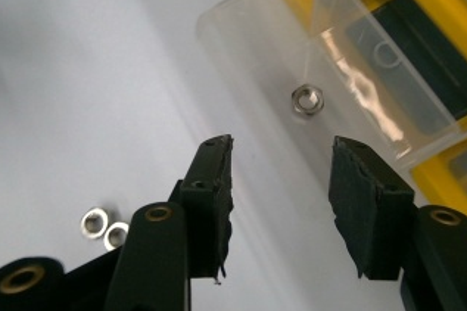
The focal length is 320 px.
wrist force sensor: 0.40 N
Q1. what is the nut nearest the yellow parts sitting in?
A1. It looks to be in the clear plastic bin.

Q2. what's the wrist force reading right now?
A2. The wrist force sensor reads 0.40 N.

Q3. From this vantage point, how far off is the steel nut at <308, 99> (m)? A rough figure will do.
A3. 0.26

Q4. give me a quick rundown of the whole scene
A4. The view looks down past two black gripper jaws, held apart with nothing between their tips. Two shiny nuts sit close together at the lower left, and another is toward the upper right by clear plastic. Yellow and dark parts show in the upper right corner, and the rest is mostly a plain pale grey surface.

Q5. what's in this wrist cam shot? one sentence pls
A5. A black two-jaw gripper is open above a pale surface with a few metal nuts and a clear plastic bin with yellow parts behind it.

